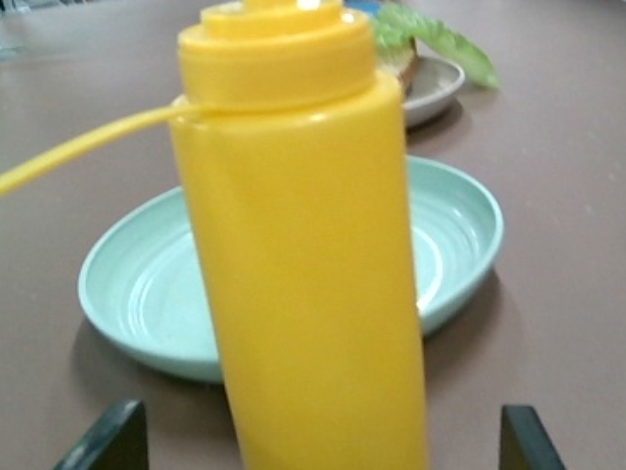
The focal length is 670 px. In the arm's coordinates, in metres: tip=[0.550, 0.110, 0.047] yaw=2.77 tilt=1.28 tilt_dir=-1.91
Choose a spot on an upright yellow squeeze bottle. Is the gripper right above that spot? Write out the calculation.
Upright yellow squeeze bottle: pixel (300, 283)
Spot straight below the gripper: (329, 423)
Error right in the picture ≈ 0.004 m
Error up in the picture ≈ -0.020 m, ignoring height (the point only appears above the landing spot because of the viewpoint)
Picture right, in the arm's axes = (cos(yaw), sin(yaw)) = (cos(2.77), sin(2.77)) = (-0.932, 0.363)
Picture up, in the arm's axes = (-sin(yaw), cos(yaw)) = (-0.363, -0.932)
Move = error right · picture right + error up · picture up = 0.004 · (-0.932, 0.363) + (-0.020) · (-0.363, -0.932) = (0.004, 0.020) m
Target = tip + move = (0.550, 0.110) + (0.004, 0.020) = (0.554, 0.130) m
Length of the move = √(0.004² + 0.020²) = 0.02040 m
Lined up (within 0.02 m)? 0.02040 ≥ 0.02, so no
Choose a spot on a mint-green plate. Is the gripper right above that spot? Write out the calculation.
Mint-green plate: pixel (455, 232)
Spot straight below the gripper: (329, 423)
Error right in the picture ≈ 0.050 m
Error up in the picture ≈ 0.167 m
Picture right, in the arm's axes = (cos(yaw), sin(yaw)) = (cos(2.77), sin(2.77)) = (-0.932, 0.363)
Picture up, in the arm's axes = (-sin(yaw), cos(yaw)) = (-0.363, -0.932)
Move = error right · picture right + error up · picture up = 0.050 · (-0.932, 0.363) + 0.167 · (-0.363, -0.932) = (-0.107, -0.137) m
Target = tip + move = (0.550, 0.110) + (-0.107, -0.137) = (0.443, -0.027) m
Length of the move = √((-0.107)² + (-0.137)²) = 0.174 m
Lined up (within 0.02 m)? 0.174 ≥ 0.02, so no
